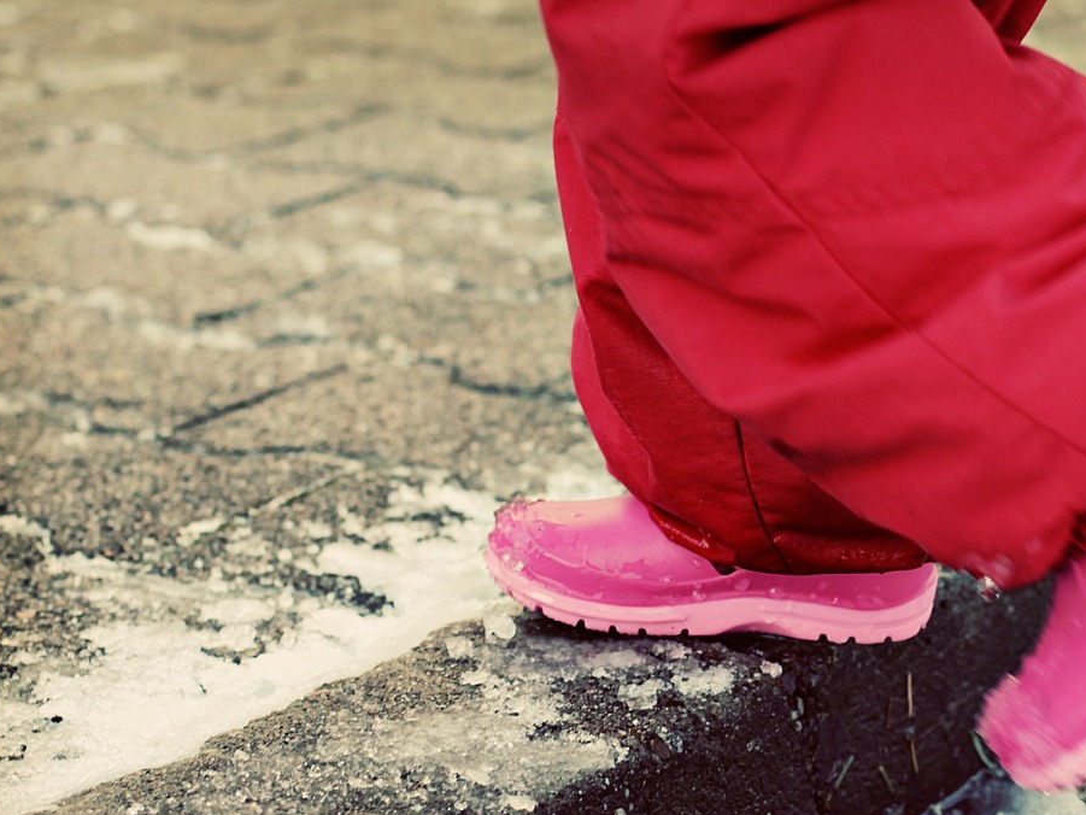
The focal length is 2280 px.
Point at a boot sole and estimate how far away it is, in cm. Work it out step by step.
Pixel: (728, 614)
Opposite edges: (497, 582), (926, 622)
Size in pixels = √((926 - 497)² + (622 - 582)²) = 431 px
Real size ≈ 16.5 cm
Distance from the camera = focal length × real size / size in pixels = 2280 × 16.5 / 431 = 87.3 cm
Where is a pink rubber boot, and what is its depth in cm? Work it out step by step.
Pixel: (682, 582)
Opposite edges: (487, 551), (926, 620)
Size in pixels = √((926 - 487)² + (620 - 551)²) = 444 px
Real size ≈ 17.0 cm
Distance from the camera = focal length × real size / size in pixels = 2280 × 17.0 / 444 = 87.3 cm
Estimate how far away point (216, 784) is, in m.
0.787
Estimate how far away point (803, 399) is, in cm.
74.1
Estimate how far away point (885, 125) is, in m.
0.719
